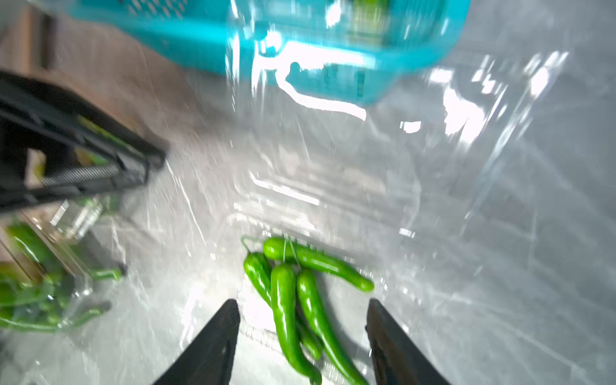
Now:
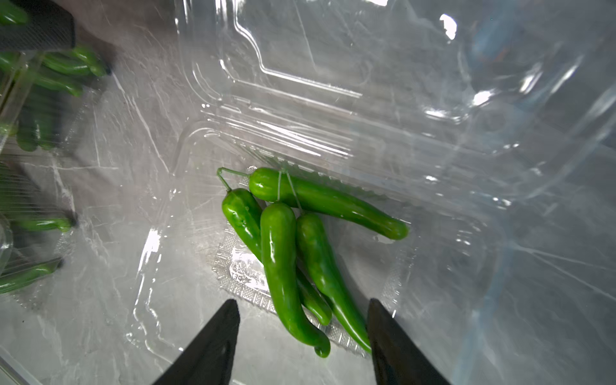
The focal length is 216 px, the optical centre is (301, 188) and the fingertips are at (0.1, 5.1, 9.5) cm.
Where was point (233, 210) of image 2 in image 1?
[251, 268]
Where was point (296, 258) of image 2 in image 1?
[296, 305]
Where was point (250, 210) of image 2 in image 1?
[263, 267]
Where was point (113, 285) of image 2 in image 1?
[149, 326]
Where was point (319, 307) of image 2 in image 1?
[313, 344]
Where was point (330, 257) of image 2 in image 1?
[321, 305]
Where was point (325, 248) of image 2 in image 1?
[317, 297]
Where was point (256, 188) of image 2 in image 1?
[268, 251]
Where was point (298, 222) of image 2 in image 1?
[297, 277]
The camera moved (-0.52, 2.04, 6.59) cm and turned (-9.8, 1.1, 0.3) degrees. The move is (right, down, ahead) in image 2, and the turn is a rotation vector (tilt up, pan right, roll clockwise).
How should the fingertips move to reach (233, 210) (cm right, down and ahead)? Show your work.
Same point in image 1: (251, 268)
Lens distortion: small, but non-square pixels can throw off triangulation
Depth by eye ≈ 14.8 cm
Right of the camera = (x - centre x) · depth / focal length = (233 - 301) · 14.8 / 216 = -4.7 cm
Down from the camera = (y - centre y) · depth / focal length = (210 - 188) · 14.8 / 216 = 1.5 cm
Offset = (right, down, depth) - fingertips = (-4.7, 1.5, 14.8) - (0.1, 5.1, 9.5) = (-4.8, -3.6, 5.3) cm
Is that point where the fingertips would close? no
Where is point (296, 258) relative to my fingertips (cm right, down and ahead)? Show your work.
Same point in image 1: (296, 305)
Lens distortion: small
With the camera's turn undone = (296, 305) rotated by (9.8, -1.1, -0.3) degrees = (293, 261)
Disparity in x = 293 - 296 = -3 px, too small to triangulate
Depth by eye ≈ 15.7 cm
Right of the camera ≈ -0.4 cm
Down from the camera ≈ 4.7 cm
Offset = (right, down, depth) - fingertips = (-0.4, 4.7, 15.7) - (0.1, 5.1, 9.5) = (-0.5, -0.4, 6.2) cm
Is that point where the fingertips would close? no
